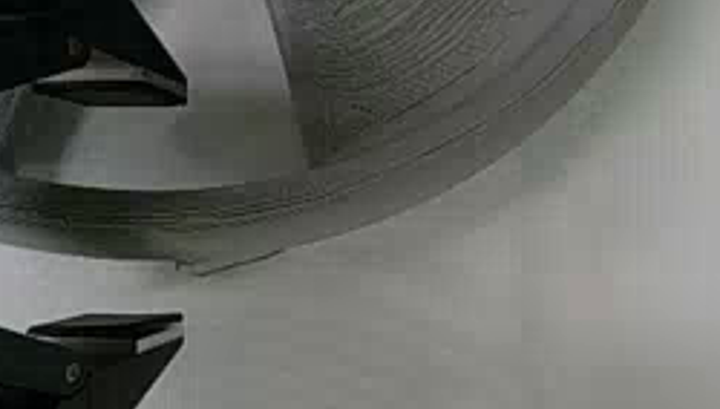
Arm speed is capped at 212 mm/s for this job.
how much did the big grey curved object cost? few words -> Can't tell from the photo.
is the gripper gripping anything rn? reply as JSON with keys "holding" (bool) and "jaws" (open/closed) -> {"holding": false, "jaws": "open"}
Which one is deeper in the image, pixel column 447, row 24 or pixel column 620, row 21? -> pixel column 447, row 24
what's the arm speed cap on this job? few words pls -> 212 mm/s
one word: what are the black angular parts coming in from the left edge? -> Gripper
